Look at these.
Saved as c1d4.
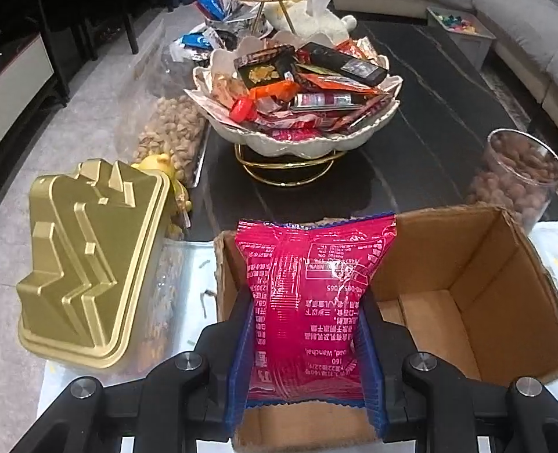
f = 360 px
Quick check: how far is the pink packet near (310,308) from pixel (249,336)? roughly 0.02 m
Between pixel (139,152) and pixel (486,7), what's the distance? roughly 1.64 m
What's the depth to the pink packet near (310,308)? roughly 0.10 m
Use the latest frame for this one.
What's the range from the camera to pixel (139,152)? roughly 0.47 m
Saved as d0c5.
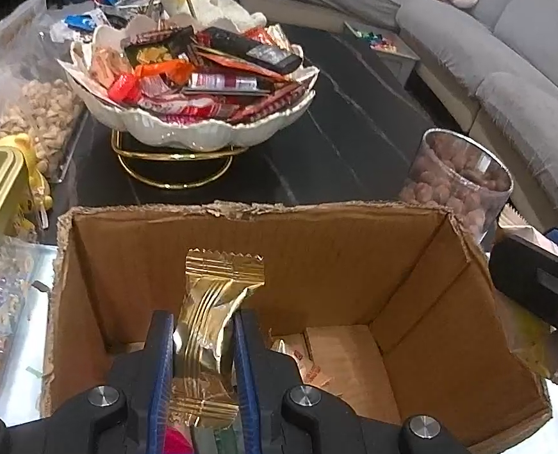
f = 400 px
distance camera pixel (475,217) roughly 0.31 m
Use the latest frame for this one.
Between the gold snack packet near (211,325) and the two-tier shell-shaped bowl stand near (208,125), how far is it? roughly 0.24 m
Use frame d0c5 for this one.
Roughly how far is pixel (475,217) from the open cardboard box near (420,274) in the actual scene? roughly 0.09 m
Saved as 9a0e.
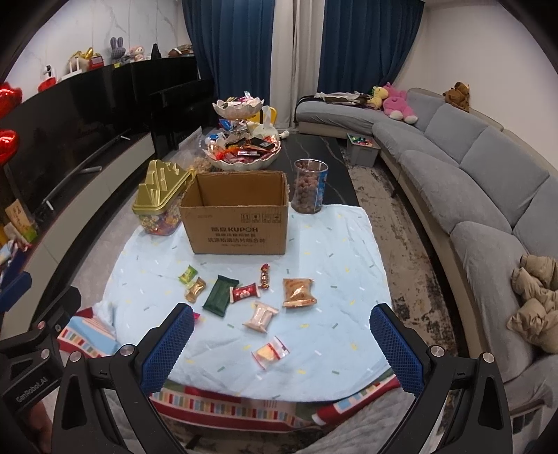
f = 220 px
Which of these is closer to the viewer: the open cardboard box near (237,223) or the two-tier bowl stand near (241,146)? the open cardboard box
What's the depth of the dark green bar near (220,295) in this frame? roughly 0.43 m
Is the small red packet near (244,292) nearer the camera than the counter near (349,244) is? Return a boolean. true
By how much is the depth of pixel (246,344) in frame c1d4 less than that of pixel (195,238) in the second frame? 0.11 m
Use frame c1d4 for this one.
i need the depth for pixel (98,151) roughly 1.18 m
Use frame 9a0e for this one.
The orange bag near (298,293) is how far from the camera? roughly 0.42 m
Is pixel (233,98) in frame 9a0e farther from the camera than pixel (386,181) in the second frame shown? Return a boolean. true
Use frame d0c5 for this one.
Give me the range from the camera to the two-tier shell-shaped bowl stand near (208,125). roughly 0.32 m
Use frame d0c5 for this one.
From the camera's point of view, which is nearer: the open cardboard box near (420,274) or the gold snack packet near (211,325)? the gold snack packet
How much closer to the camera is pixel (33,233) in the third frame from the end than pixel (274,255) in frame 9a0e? 0.30 m
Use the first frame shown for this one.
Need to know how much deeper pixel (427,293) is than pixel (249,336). roughly 0.26 m
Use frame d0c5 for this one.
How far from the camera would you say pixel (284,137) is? roughly 0.53 m
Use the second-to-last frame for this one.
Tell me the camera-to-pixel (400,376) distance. roughly 0.29 m
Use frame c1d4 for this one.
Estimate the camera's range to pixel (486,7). roughly 1.21 m
